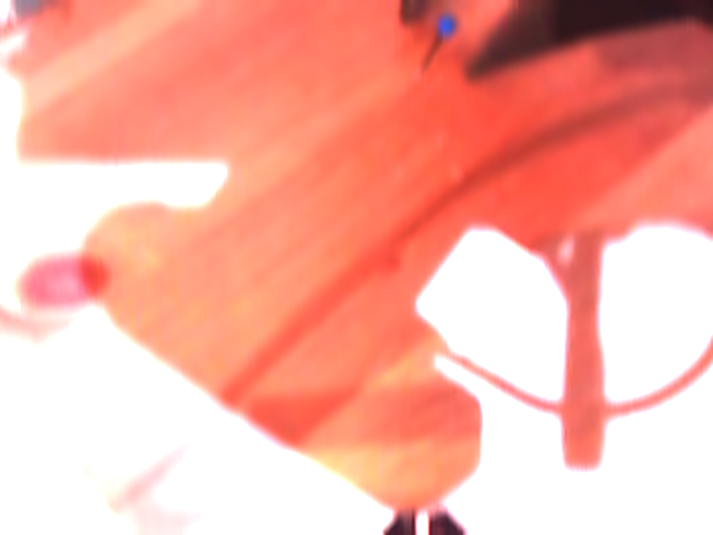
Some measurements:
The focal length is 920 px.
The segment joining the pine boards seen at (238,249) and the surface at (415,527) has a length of 3.3in.
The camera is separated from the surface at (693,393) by 7.8in.
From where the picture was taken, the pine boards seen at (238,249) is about 7.6in away.
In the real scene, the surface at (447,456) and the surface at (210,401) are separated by 2.0in, point to point.
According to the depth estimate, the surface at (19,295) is 7.3in from the camera.
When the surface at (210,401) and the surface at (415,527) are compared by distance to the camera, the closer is the surface at (415,527).
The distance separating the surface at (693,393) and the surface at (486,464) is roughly 1.9in.
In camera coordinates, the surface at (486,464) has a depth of 7.4in.
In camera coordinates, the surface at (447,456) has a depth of 7.4in.
